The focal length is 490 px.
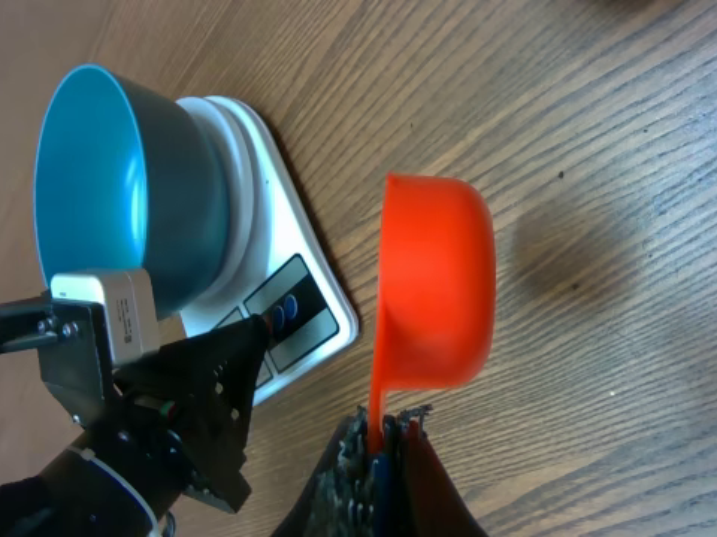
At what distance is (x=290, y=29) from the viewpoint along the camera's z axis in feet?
1.09

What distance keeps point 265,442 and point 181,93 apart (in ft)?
0.97

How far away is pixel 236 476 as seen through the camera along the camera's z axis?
0.24 metres

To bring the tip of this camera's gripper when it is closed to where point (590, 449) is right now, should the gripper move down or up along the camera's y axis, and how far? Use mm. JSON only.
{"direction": "down", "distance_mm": 47}

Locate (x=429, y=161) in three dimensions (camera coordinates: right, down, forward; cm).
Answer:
(3.9, -5.8, 26.2)

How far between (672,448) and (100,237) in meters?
0.39

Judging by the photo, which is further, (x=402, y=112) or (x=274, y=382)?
(x=274, y=382)

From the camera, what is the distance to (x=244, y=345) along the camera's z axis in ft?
0.97

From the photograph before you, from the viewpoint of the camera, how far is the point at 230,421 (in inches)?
10.31

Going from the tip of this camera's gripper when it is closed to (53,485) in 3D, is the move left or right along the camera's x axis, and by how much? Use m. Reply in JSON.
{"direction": "left", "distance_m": 0.134}

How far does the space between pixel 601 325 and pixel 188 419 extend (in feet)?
0.62

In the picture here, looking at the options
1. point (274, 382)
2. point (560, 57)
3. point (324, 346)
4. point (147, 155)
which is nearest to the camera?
point (560, 57)

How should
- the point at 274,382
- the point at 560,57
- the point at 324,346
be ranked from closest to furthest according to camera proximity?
1. the point at 560,57
2. the point at 324,346
3. the point at 274,382

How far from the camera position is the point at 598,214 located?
8.07 inches

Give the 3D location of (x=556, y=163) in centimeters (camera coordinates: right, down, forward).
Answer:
(9.1, -4.9, 21.7)

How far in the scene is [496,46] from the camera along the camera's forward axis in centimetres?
23.4

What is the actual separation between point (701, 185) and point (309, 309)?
0.696ft

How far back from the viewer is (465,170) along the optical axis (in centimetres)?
24.8

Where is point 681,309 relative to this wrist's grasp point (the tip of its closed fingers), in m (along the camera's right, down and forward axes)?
(0.123, -0.018, 0.090)

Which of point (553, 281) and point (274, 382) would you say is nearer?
point (553, 281)

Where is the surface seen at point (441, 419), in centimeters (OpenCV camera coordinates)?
(4.6, 8.3, 26.2)

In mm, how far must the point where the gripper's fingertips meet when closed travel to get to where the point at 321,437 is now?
245

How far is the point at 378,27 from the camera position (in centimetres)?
28.2

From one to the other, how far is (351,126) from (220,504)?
0.725ft

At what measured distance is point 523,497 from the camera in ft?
0.76
